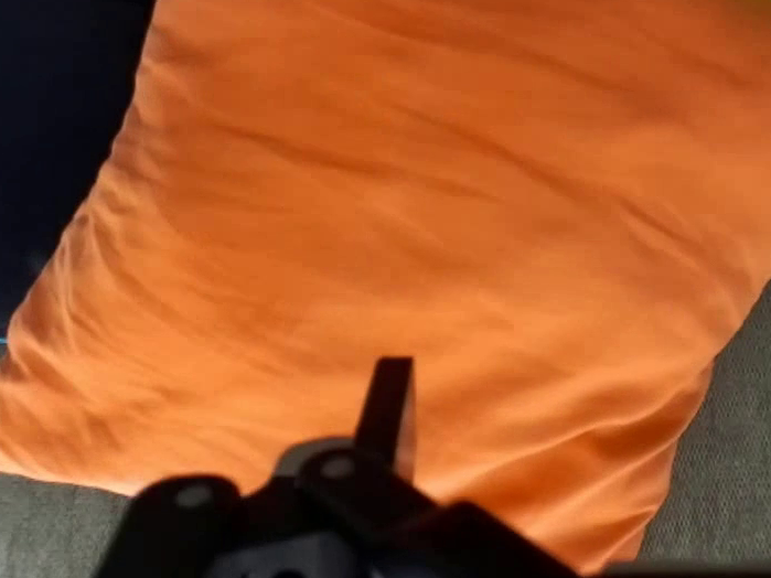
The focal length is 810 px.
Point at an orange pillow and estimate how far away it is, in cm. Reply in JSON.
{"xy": [491, 134], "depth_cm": 34.1}
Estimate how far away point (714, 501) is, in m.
0.509
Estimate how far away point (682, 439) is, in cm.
52.5
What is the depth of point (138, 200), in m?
0.348
